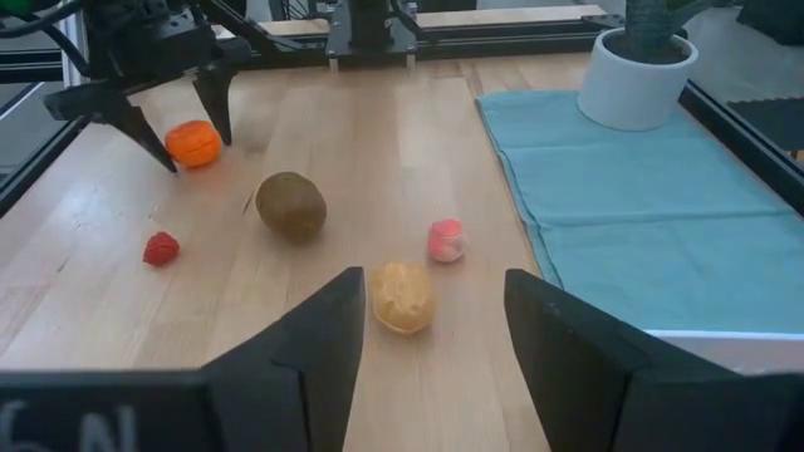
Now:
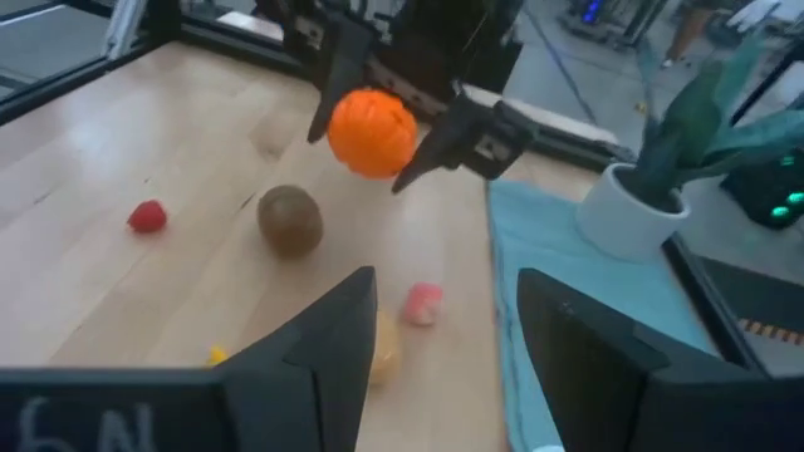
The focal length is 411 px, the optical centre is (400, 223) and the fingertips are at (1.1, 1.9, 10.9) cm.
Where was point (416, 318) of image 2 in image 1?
[442, 257]
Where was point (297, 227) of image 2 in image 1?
[298, 213]
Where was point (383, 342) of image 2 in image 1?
[414, 288]
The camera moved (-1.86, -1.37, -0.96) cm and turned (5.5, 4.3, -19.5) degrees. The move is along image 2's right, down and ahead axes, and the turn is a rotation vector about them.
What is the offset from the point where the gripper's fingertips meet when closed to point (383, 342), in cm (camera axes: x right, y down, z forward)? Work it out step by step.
Same point in image 1: (414, 288)
Lens distortion: small
Corrected for the turn = (414, 288) rotated by (-5.5, -4.3, 19.5) degrees = (354, 324)
Disparity in x = 354 − 383 = -29 px
Pixels from centre = 354 − 400 = -46 px
Depth = (focal length × move right − pixels from centre × move ahead) ÷ disparity = (411 × (-1.86) − (-46) × (-0.96)) ÷ (-29) = (-764.46 − 44.16) ÷ (-29) = -808.62 ÷ (-29) = 27.9 cm
Right of the camera = (x − centre x) × depth ÷ focal length = (383 − 400) × 27.9 ÷ 411 = -1.2 cm
Down from the camera = (y − centre y) × depth ÷ focal length = (342 − 223) × 27.9 ÷ 411 = 8.1 cm
From the fingertips = (right, down, depth) − fingertips = (-1.2, 8.1, 27.9) − (1.1, 1.9, 10.9) = (-2.3, 6.2, 17.0) cm
Would the fingertips close on that exact spot? no
